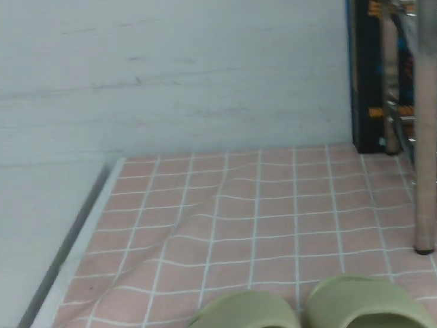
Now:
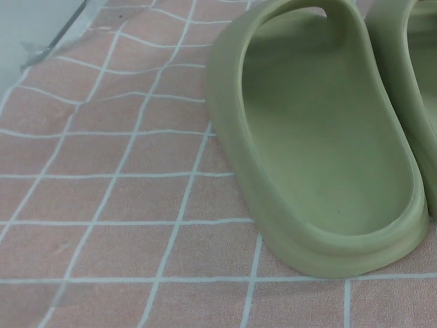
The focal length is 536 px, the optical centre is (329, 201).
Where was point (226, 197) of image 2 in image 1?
out of view
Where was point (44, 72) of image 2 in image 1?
out of view
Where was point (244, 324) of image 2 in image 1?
out of view
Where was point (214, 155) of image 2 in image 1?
out of view
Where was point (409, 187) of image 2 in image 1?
out of view
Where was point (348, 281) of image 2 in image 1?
out of view
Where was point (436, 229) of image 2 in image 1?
out of view
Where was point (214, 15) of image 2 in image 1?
[176, 283]
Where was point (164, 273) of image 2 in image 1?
out of view
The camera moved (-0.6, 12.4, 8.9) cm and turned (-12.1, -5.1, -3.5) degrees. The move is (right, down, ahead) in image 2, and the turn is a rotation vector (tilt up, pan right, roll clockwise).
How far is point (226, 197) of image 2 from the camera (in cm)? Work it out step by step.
In image 1: out of view, so can't triangulate
Depth ≈ 31.5 cm
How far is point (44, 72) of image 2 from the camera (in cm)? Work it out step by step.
In image 1: out of view, so can't triangulate
Depth ≈ 40.5 cm
